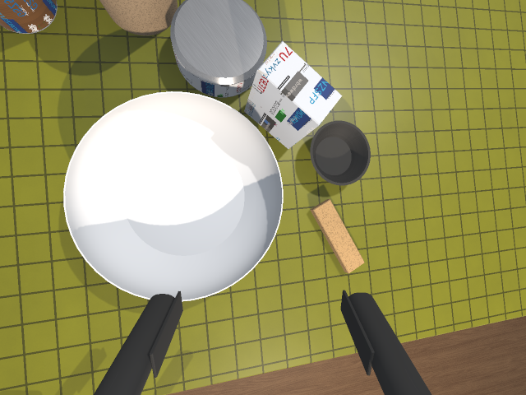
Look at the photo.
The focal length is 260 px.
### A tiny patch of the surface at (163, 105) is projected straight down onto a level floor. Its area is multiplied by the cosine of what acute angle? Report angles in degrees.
60 degrees.

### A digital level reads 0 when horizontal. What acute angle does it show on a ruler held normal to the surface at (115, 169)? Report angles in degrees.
59 degrees.

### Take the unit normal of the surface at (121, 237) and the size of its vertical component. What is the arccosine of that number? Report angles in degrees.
32 degrees.

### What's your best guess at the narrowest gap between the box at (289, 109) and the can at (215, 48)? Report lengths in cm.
1.0 cm.

